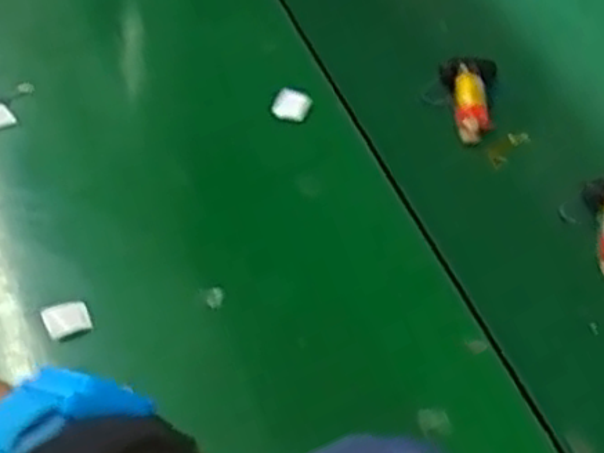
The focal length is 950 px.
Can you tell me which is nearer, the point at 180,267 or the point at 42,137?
the point at 180,267

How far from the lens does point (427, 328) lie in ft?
1.46

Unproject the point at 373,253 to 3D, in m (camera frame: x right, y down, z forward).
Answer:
(0.035, 0.013, 0.460)

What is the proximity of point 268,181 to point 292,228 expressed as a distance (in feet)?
0.11

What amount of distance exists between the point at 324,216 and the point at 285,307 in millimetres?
51

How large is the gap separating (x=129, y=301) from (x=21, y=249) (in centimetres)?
6.5

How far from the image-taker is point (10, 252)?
47.9cm

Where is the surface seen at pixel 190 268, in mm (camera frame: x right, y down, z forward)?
(-54, 20, 465)

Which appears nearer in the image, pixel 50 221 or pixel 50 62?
pixel 50 221

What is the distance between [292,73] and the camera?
533 millimetres

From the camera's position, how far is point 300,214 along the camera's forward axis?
47.4 cm

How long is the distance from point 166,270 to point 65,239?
5.5 centimetres

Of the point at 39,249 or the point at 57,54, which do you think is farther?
the point at 57,54

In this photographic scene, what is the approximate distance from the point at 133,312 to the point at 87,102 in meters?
0.13

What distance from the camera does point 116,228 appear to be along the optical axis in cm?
47.8

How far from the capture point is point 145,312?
0.46 m

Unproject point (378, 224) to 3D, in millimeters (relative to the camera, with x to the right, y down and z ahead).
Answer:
(37, -1, 466)

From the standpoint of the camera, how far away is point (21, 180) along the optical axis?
0.50 meters

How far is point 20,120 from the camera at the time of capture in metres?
0.52

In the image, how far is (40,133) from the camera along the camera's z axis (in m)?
0.51
